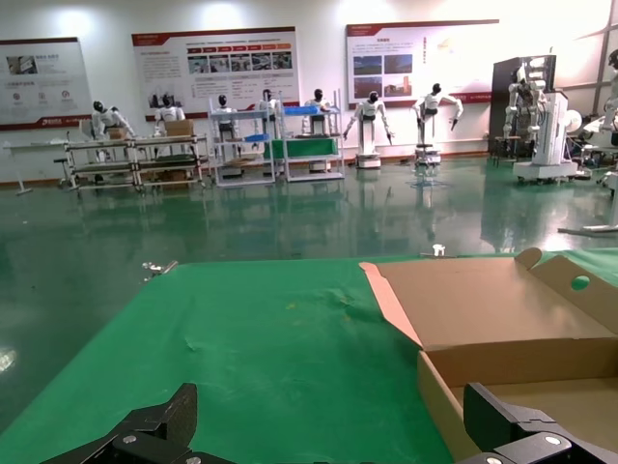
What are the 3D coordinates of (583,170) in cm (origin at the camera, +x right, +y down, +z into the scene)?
(354.8, -76.1, 479.3)

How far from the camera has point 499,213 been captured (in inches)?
138.38

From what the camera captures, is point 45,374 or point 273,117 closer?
point 45,374

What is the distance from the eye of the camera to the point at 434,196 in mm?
4117

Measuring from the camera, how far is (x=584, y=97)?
5582 millimetres

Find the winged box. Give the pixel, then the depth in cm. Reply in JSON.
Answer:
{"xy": [512, 329], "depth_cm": 46.9}

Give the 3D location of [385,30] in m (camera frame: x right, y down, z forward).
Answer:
(1.188, -2.985, 5.630)

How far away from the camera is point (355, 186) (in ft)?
15.645

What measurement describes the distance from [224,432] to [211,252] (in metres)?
2.603

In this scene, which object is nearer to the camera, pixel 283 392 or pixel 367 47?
pixel 283 392

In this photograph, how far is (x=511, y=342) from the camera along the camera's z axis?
433 millimetres

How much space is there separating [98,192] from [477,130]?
5.817 metres

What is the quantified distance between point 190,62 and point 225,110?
104.2cm

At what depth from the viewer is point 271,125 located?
206.35 inches

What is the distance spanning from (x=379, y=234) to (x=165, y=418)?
3.059m

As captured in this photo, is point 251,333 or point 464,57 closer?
point 251,333

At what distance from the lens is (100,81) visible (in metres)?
5.499

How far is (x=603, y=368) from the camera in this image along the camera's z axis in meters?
0.444
